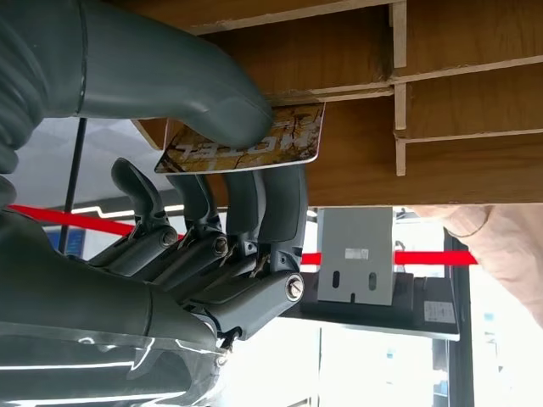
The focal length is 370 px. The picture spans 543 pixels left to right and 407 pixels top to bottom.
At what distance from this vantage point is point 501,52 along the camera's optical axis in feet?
0.331

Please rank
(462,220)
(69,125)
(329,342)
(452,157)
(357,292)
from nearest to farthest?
(452,157)
(462,220)
(357,292)
(69,125)
(329,342)

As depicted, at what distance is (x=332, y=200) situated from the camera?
0.524 ft

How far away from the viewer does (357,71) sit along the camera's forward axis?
117 millimetres

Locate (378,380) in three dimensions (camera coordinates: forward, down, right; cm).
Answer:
(354.4, 172.7, 104.6)

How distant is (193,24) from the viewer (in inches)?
4.35

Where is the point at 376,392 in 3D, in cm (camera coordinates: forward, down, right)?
(352.9, 183.7, 101.8)

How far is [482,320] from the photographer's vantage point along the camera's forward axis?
3105 mm

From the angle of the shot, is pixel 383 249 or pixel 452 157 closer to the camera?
pixel 452 157

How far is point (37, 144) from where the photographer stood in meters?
2.565

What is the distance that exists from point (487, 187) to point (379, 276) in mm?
881

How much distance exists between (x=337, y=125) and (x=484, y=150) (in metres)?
0.060

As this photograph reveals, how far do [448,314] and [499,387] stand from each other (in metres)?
2.674

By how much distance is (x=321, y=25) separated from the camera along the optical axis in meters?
0.125

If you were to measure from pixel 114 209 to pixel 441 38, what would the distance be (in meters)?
4.679

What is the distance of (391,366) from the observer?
11.537 feet

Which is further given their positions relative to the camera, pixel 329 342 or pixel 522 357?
pixel 329 342

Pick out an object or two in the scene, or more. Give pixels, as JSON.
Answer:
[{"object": "gold-brown card", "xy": [288, 143]}]
